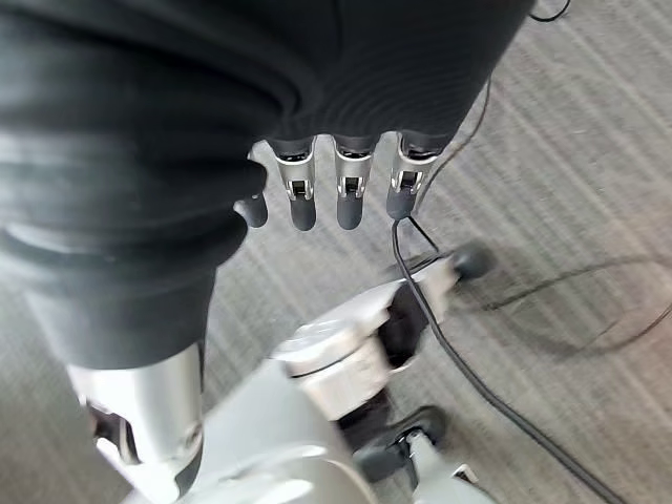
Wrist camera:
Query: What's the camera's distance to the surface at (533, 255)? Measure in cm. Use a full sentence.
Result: The surface at (533, 255) is at a depth of 62.1 centimetres.
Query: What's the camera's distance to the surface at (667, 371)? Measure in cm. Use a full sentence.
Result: The surface at (667, 371) is at a depth of 58.9 centimetres.
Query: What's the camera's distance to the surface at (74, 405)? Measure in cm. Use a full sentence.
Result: The surface at (74, 405) is at a depth of 73.7 centimetres.
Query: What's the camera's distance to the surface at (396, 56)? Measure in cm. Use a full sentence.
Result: The surface at (396, 56) is at a depth of 6.6 centimetres.
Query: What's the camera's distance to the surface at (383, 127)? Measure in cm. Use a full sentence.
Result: The surface at (383, 127) is at a depth of 9.5 centimetres.
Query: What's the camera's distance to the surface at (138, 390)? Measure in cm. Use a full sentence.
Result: The surface at (138, 390) is at a depth of 7.2 centimetres.
